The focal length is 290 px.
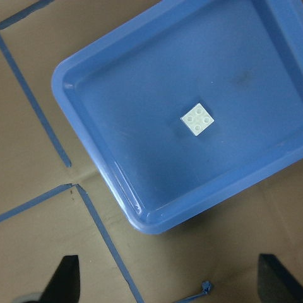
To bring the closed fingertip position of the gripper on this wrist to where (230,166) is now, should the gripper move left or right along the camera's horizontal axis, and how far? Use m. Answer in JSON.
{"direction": "right", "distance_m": 0.104}

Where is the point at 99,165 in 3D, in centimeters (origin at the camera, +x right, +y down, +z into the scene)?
(-6.9, 1.9, 39.2)

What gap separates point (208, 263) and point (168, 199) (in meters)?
0.117

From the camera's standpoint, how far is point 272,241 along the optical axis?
0.439 meters

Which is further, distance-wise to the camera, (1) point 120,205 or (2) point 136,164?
(2) point 136,164

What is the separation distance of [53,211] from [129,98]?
200 mm

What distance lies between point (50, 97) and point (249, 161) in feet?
0.975

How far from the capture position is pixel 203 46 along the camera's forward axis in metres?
0.405

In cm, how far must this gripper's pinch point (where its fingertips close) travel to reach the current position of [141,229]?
24.9

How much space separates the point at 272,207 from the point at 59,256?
32.7 cm

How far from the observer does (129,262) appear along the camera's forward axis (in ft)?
1.453

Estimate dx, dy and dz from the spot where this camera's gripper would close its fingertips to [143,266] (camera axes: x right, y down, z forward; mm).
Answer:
(-23, 117, 284)

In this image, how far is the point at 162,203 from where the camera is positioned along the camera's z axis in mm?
430

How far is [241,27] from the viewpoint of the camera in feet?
1.319

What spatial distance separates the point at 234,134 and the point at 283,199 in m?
0.121

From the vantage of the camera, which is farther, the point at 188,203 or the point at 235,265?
the point at 235,265

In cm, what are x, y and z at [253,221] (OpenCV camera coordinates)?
(15.1, 10.3, 43.5)

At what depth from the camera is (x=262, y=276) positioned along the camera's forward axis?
0.139 metres

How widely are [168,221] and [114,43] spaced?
246 mm

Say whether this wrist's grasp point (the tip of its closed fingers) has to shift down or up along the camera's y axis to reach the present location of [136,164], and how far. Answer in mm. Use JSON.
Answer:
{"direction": "up", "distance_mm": 39}

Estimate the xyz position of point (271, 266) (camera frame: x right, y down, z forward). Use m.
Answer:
(0.053, 0.051, 0.131)

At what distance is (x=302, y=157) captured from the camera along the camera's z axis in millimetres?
394

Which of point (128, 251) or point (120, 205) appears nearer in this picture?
point (120, 205)

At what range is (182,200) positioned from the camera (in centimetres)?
42.6

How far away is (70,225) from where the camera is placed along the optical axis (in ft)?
1.431
